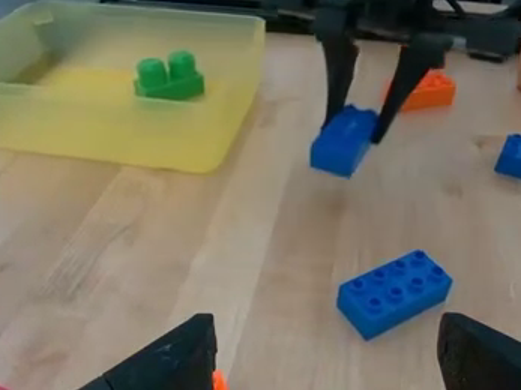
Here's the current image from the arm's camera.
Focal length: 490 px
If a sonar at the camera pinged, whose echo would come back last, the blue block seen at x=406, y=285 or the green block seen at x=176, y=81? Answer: the green block
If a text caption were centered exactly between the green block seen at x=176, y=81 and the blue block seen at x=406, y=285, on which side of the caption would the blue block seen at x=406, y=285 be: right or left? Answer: right
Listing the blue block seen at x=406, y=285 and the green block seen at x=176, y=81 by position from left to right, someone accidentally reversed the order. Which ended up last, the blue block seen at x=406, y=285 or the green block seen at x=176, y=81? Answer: the green block
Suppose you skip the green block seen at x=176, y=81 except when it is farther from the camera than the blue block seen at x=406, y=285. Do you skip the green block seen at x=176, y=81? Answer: no
